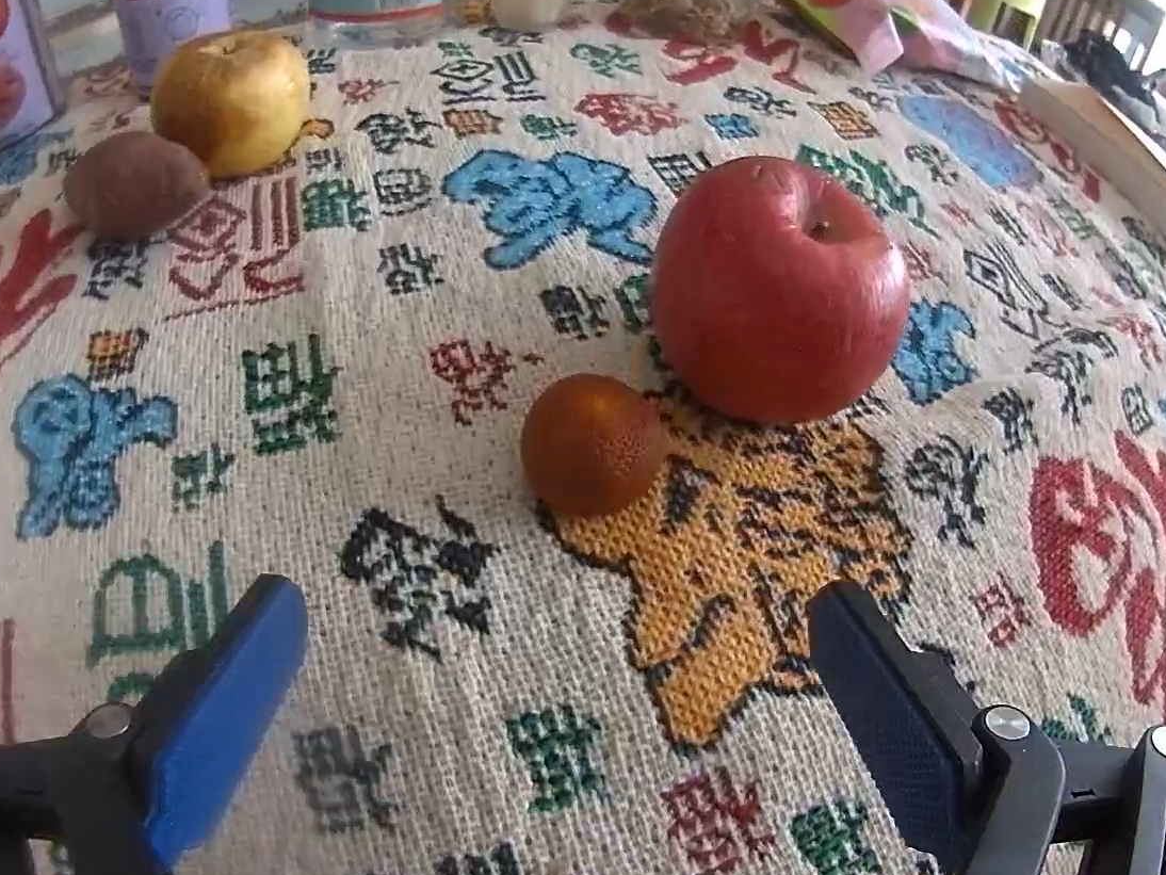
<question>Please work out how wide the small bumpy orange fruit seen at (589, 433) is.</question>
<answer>3.1 cm</answer>
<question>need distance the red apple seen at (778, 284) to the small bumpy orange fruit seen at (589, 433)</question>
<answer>5.0 cm</answer>
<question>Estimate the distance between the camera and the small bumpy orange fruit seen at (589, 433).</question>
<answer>13.3 cm</answer>
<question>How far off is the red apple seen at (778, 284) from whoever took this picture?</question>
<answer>12.9 cm</answer>
